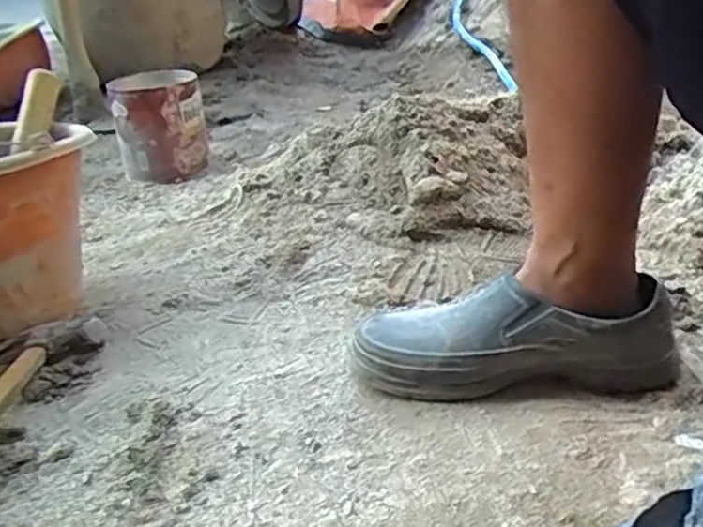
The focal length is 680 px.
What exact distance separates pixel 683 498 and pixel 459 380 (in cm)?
18.4

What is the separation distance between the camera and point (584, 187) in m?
0.514

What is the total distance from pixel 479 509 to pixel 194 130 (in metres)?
0.888

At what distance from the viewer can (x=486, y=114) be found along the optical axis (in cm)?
93.3

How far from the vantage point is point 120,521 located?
1.624ft

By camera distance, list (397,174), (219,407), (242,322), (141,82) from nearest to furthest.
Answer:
(219,407) < (242,322) < (397,174) < (141,82)

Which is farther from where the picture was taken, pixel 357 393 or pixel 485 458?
pixel 357 393

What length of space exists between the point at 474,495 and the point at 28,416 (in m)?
0.396

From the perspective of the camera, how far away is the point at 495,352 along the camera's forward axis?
552 mm

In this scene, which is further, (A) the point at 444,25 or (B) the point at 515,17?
(A) the point at 444,25

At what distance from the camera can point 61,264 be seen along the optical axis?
0.732 m

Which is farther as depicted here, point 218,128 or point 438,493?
point 218,128

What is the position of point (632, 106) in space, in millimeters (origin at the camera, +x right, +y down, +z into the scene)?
(197, -110, 484)

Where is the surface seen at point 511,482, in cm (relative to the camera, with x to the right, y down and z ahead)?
(11.5, 15.7, 49.2)

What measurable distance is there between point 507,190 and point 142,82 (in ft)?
2.166

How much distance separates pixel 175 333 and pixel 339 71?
132.1 centimetres

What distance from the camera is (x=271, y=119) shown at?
1.550 meters

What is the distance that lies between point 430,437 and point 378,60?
150.1 cm

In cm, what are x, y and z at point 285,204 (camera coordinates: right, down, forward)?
(-8.8, -7.8, 91.4)

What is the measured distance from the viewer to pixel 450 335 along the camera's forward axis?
0.561 metres

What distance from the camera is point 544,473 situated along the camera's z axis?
1.633 feet

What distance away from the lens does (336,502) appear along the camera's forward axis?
0.497m

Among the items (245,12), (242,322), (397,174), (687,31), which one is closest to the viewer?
(687,31)
